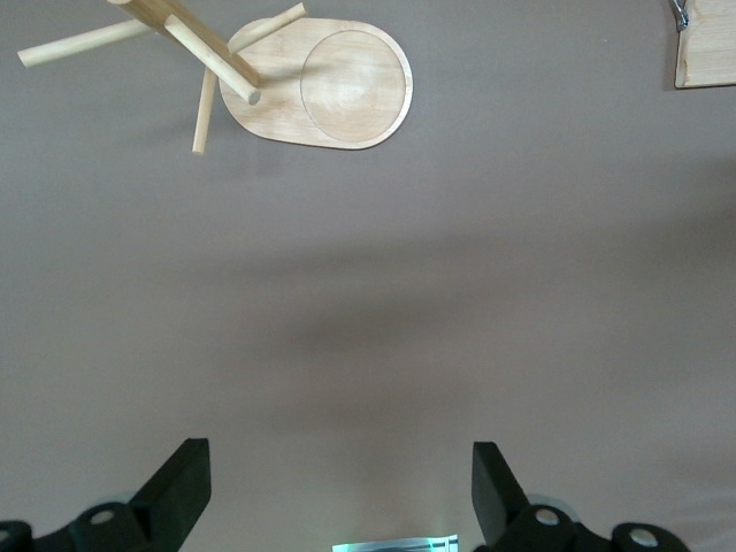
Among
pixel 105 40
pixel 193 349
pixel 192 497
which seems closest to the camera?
pixel 192 497

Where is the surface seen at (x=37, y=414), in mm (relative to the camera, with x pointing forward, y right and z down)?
(604, -457, 183)

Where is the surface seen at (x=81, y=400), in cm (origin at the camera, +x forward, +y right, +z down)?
(60.1, -39.5, 16.3)

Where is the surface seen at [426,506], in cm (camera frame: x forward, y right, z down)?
(66.5, 8.2, 33.9)

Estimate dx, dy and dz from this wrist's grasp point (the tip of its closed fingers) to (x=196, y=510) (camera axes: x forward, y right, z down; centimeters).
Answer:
(-2.5, -4.5, 1.0)

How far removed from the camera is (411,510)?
66.7 cm

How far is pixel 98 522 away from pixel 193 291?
1.622ft

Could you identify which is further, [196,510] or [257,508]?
[257,508]

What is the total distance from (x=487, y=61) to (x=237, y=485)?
65.4 centimetres

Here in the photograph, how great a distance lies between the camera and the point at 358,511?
2.179 ft

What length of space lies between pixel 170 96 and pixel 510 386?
0.56 metres

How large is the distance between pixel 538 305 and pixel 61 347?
62.9cm

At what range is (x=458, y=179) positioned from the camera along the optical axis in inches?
21.23

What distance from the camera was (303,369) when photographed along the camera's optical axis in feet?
1.97

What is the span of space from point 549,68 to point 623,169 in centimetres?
15.4

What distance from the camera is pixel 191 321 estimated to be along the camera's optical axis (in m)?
0.58

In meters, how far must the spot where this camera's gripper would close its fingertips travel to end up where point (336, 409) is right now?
0.47

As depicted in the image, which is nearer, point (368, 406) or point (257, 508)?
point (368, 406)

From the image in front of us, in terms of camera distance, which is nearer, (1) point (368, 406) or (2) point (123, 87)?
(2) point (123, 87)

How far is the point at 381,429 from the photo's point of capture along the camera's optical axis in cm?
62.8

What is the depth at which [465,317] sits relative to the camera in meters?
0.59

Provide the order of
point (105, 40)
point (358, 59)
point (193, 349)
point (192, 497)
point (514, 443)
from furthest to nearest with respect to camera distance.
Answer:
point (514, 443) > point (193, 349) > point (358, 59) > point (105, 40) > point (192, 497)

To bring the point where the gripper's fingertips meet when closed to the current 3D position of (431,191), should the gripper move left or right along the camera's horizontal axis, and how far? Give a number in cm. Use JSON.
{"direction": "right", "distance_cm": 8.3}

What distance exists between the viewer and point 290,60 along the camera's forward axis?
0.49 m

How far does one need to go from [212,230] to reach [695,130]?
0.60 meters

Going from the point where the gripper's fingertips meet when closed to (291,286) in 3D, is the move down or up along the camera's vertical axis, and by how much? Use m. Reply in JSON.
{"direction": "up", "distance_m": 0.055}

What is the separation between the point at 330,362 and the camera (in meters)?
0.60
